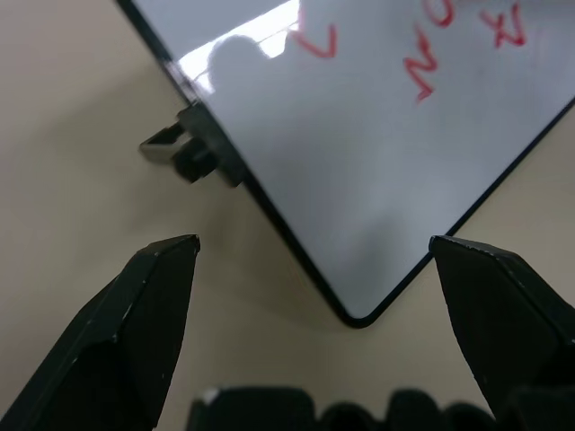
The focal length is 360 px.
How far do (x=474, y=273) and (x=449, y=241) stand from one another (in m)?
0.015

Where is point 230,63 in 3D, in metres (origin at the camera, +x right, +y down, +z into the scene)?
(-0.018, -0.049, 0.112)

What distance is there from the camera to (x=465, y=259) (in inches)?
3.36

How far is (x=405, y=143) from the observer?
0.143 metres

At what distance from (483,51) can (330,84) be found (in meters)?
0.087

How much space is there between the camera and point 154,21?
3.97 inches

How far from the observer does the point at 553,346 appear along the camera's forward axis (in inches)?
2.33

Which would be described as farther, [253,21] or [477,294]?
[253,21]

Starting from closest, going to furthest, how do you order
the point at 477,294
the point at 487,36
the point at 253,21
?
the point at 477,294 → the point at 253,21 → the point at 487,36

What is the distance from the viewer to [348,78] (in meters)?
0.132

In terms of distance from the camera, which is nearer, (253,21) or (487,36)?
(253,21)

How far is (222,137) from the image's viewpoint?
0.109 meters

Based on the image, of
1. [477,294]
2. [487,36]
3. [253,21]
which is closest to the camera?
[477,294]

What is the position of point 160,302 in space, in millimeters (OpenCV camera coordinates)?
(-26, 18, 73)

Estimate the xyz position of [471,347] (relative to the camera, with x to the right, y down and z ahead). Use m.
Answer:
(0.043, 0.030, 0.081)

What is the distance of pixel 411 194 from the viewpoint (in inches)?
5.67

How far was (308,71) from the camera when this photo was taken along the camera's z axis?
0.408 feet

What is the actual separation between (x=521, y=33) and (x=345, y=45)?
106 mm

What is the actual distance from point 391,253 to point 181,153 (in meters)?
0.086

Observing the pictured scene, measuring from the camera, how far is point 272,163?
0.389ft

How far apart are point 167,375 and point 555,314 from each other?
77 mm

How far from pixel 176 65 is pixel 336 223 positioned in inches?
2.87

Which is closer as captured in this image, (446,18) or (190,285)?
(190,285)
